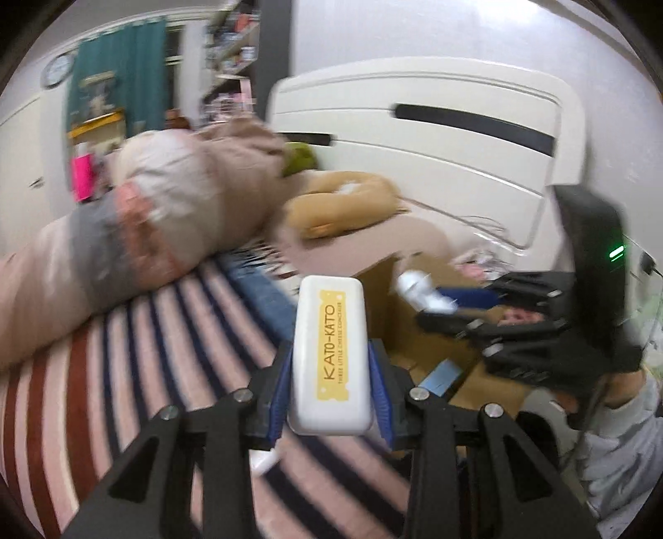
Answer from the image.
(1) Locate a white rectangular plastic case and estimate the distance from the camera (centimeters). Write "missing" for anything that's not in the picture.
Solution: (330, 357), 11.3 centimetres
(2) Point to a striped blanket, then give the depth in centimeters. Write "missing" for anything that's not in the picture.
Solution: (137, 373), 32.9 centimetres
